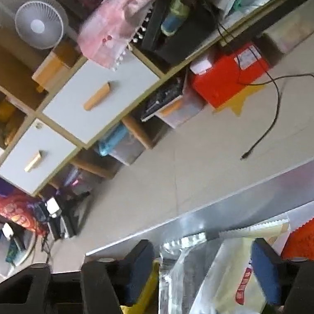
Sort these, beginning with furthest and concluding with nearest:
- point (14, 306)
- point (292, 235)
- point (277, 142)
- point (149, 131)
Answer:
point (149, 131) > point (277, 142) > point (292, 235) > point (14, 306)

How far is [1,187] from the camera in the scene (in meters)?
1.243

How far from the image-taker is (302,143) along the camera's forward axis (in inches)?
24.86

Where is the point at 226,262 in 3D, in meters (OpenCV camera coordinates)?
(0.047, 0.073, 0.201)

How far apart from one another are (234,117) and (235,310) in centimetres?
74.5

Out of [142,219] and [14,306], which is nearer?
[14,306]

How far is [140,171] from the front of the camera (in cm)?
108.3

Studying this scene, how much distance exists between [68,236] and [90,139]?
421 mm

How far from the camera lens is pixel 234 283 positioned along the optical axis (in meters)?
0.180

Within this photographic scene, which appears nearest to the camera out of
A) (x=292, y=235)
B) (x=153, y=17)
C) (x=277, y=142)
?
(x=292, y=235)

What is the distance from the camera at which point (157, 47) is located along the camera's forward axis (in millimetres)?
816

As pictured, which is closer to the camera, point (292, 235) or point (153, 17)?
point (292, 235)

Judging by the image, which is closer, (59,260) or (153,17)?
(153,17)

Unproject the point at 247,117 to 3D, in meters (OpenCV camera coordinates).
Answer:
(0.244, -0.109, 0.814)

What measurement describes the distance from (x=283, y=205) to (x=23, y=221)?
143.6 centimetres

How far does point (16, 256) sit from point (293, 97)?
1.598 meters

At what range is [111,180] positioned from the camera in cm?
120.5

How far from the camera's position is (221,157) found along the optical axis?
80.8 centimetres

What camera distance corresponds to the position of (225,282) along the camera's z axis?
186 mm

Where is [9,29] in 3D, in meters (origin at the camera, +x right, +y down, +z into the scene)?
(-0.519, -0.438, 0.913)

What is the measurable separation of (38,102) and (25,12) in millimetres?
305

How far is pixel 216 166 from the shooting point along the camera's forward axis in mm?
807

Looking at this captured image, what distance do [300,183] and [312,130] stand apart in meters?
0.511
